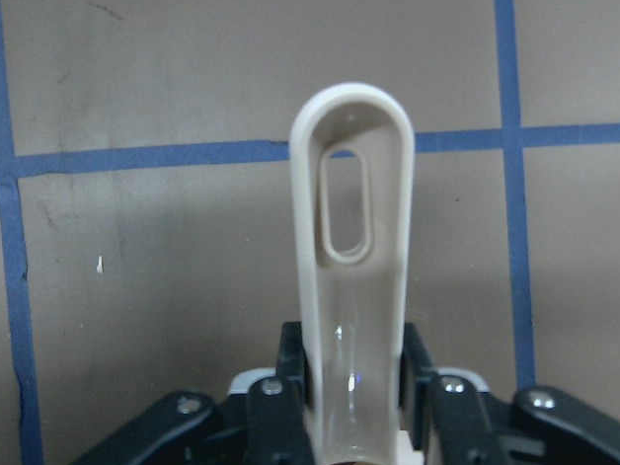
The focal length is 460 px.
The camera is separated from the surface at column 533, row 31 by 221 millimeters.
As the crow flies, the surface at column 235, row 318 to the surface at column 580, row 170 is 182 millimeters.
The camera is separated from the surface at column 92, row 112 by 214 millimeters.
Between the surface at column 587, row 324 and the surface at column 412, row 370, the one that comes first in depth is the surface at column 412, row 370.
